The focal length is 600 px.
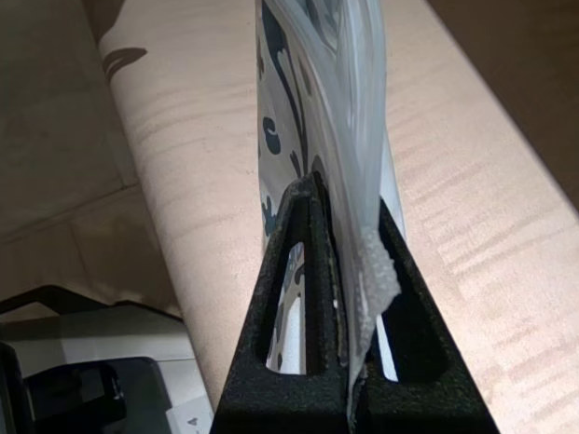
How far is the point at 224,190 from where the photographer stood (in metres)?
0.326

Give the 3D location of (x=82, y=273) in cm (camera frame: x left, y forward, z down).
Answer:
(37.9, 109.2, 10.2)

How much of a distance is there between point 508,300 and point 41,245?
101.2 centimetres

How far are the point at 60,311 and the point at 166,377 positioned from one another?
0.187 meters

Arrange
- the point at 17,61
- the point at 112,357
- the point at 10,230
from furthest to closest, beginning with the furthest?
the point at 17,61, the point at 10,230, the point at 112,357

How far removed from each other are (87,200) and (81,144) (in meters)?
0.138

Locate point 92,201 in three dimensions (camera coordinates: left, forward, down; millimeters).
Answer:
(384, 1163, -31)

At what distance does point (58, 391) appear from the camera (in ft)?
2.598

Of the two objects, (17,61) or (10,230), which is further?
(17,61)

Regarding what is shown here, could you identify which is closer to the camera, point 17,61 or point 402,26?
point 402,26

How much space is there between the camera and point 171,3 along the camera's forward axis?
39.2 cm

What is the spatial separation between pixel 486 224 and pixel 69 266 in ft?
3.085

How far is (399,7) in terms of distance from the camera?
0.387 metres

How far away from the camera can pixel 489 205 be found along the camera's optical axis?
319 millimetres

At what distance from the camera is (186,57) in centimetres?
37.0

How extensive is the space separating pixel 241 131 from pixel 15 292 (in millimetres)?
899

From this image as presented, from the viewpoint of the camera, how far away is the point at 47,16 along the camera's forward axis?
1407 mm

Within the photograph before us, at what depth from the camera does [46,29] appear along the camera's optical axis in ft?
4.554

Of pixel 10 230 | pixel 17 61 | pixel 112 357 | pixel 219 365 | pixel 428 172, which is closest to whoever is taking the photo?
pixel 219 365

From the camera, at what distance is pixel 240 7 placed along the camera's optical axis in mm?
386

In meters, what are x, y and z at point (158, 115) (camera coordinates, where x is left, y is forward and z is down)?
(0.078, 0.353, -0.060)

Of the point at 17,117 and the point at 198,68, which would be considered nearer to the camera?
the point at 198,68

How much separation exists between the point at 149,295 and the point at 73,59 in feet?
2.025
